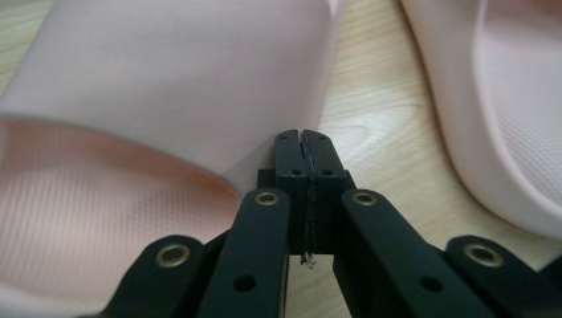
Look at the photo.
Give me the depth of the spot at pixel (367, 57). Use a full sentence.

The depth at the spot at pixel (367, 57) is 0.182 m.

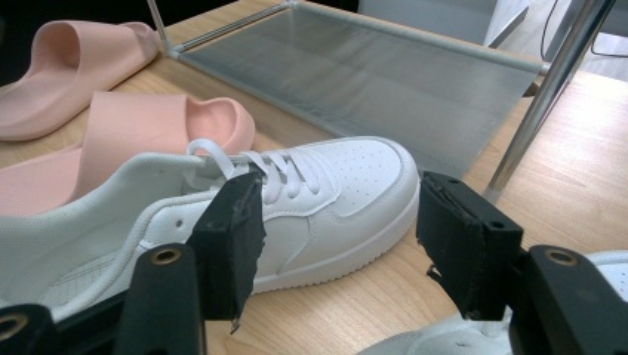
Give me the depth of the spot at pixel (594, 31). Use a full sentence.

The depth at the spot at pixel (594, 31) is 0.162 m.

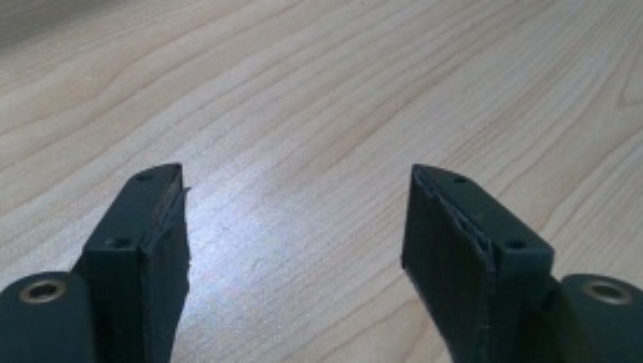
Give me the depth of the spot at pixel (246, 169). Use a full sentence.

The depth at the spot at pixel (246, 169) is 0.170 m.

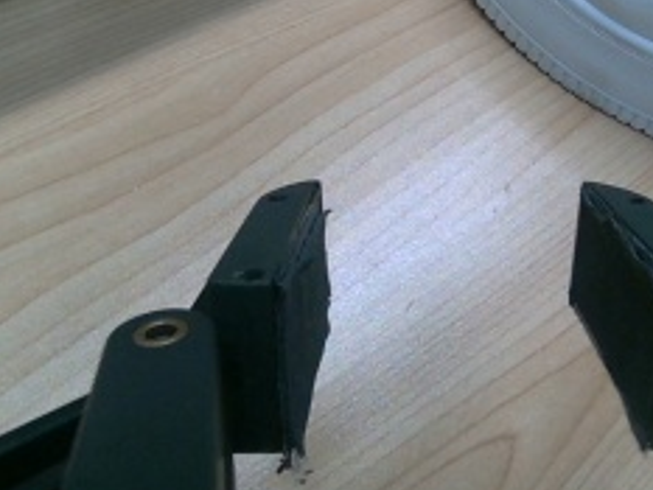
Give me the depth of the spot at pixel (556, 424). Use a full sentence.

The depth at the spot at pixel (556, 424) is 0.147 m.

